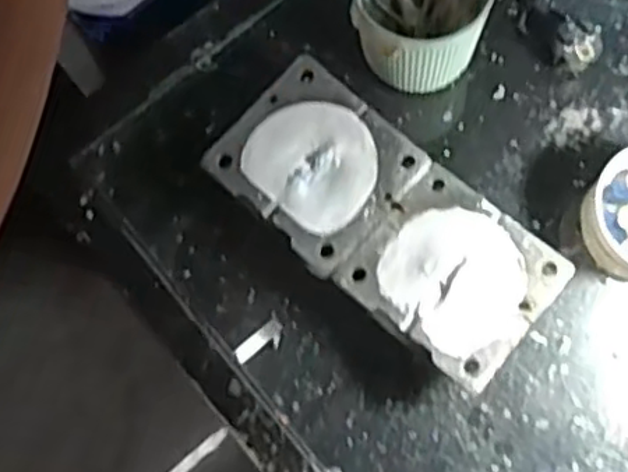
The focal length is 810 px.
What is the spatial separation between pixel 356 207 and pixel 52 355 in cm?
89.7

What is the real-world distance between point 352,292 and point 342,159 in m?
0.098

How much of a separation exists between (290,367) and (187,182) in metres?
0.164

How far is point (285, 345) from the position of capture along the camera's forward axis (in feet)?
1.979

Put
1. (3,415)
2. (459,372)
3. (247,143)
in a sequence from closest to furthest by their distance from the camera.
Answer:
(459,372)
(247,143)
(3,415)

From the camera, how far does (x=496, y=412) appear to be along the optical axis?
22.94 inches

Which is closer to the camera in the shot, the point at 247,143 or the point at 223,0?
the point at 247,143

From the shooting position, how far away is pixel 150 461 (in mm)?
1326

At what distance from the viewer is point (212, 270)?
62.3 centimetres

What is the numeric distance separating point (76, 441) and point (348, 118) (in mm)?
934

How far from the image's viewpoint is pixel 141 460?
1326 millimetres

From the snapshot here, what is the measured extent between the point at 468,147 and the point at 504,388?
0.185 m

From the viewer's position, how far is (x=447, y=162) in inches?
24.40

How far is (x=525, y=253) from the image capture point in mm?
554

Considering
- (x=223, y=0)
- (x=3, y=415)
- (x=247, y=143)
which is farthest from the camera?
(x=3, y=415)

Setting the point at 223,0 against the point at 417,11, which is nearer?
the point at 417,11

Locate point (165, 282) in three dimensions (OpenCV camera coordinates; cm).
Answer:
(-11.0, 3.5, 62.1)

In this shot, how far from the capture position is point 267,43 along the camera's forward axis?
650 millimetres

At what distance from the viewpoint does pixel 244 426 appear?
1.966 feet

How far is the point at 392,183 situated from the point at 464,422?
0.590 ft

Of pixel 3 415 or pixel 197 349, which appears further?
pixel 3 415

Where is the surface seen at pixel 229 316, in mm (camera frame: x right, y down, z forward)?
(-62, 60, 616)

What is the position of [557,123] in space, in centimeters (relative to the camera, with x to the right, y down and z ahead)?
(19.1, -8.8, 61.6)
